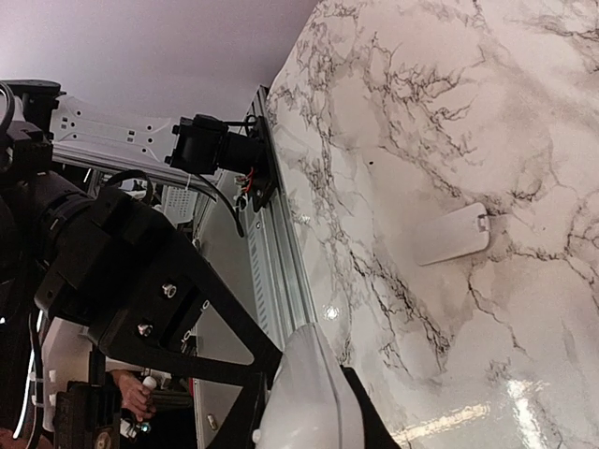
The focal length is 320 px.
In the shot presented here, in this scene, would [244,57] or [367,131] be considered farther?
[244,57]

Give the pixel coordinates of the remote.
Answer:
[314,383]

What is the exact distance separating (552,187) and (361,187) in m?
0.166

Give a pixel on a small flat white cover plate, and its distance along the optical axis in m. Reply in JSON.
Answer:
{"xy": [454, 234], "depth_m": 0.178}

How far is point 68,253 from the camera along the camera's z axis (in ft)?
0.362

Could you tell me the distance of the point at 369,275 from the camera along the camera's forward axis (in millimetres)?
245

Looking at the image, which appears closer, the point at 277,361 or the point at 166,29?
the point at 277,361

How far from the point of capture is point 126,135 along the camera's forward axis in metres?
0.404

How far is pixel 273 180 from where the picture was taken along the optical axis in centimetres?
45.0

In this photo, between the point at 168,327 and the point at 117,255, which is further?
the point at 168,327

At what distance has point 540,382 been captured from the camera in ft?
0.360

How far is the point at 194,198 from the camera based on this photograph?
101.6cm

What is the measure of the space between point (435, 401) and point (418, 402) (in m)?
0.014

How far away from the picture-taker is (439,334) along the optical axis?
174mm

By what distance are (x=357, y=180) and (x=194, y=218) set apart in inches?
34.49

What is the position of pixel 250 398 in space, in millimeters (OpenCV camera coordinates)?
(-11, 46, 76)

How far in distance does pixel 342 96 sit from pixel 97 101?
1.891ft

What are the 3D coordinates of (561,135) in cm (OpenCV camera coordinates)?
(13.9, -4.5, 12.2)

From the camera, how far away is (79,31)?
0.465m
